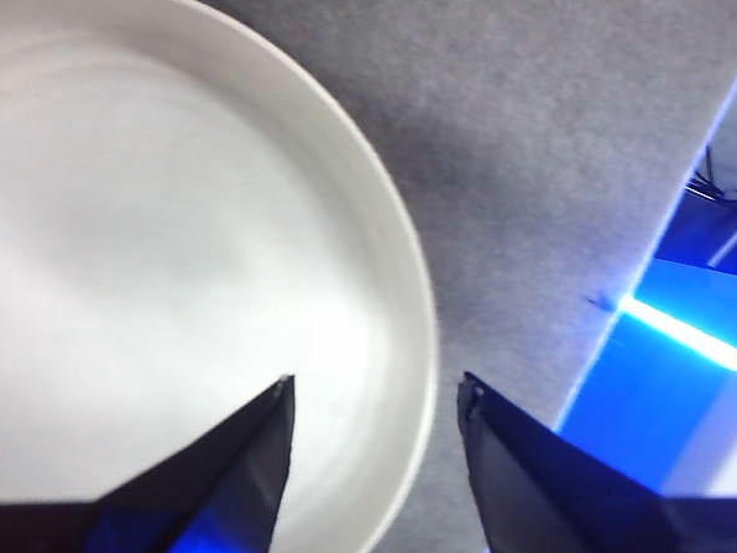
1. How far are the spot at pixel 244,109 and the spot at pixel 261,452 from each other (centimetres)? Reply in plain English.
Somewhere around 11.5cm.
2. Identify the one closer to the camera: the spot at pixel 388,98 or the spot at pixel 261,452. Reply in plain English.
The spot at pixel 261,452 is nearer.
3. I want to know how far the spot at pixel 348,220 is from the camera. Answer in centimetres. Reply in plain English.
It's 17.8cm away.
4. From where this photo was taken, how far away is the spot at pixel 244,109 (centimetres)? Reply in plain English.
It's roughly 17.3cm from the lens.
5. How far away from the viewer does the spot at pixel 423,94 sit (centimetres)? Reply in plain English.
The camera is 17.6cm from the spot at pixel 423,94.
